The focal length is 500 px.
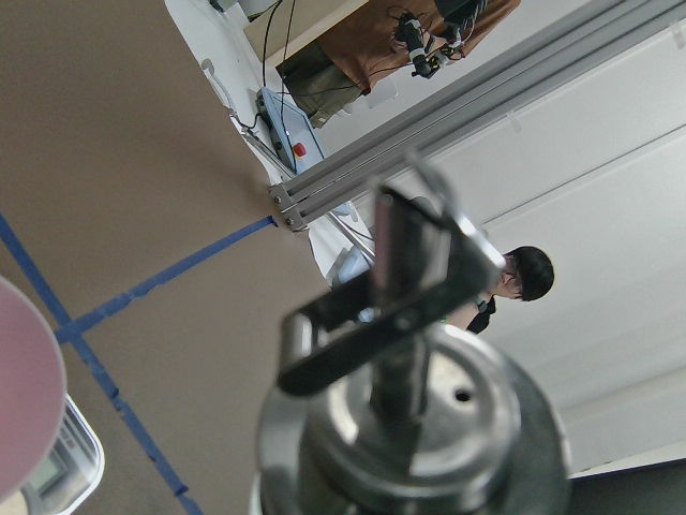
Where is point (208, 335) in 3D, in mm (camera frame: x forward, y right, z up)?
(425, -116, -68)

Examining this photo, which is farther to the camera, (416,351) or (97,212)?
(97,212)

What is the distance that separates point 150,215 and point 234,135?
252 mm

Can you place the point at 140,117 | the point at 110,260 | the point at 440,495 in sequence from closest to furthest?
the point at 440,495 < the point at 110,260 < the point at 140,117

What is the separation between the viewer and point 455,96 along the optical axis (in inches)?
22.72

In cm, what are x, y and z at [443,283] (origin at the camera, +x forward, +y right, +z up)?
(14.4, 2.9, -0.8)

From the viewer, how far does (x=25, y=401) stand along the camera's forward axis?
0.161 meters

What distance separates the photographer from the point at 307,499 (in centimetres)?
15.4

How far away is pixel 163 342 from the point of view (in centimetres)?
37.6

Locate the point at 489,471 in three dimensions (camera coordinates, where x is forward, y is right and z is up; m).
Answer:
(0.148, 0.043, -0.065)

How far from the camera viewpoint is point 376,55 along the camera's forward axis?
1.480m

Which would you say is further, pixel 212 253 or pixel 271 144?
pixel 271 144

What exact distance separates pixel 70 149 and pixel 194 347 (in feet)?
0.595

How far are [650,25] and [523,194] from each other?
2.053 meters

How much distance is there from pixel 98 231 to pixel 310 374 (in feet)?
0.948

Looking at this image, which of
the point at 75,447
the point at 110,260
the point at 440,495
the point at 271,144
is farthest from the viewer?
the point at 271,144

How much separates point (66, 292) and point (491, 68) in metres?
0.485

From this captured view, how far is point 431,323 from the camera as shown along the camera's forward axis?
0.143 m

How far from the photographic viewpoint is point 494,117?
57.2 centimetres

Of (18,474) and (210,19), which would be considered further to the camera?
(210,19)

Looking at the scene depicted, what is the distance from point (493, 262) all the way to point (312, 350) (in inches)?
2.35

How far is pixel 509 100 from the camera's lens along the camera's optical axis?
565 millimetres

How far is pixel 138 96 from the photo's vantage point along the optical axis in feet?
1.637
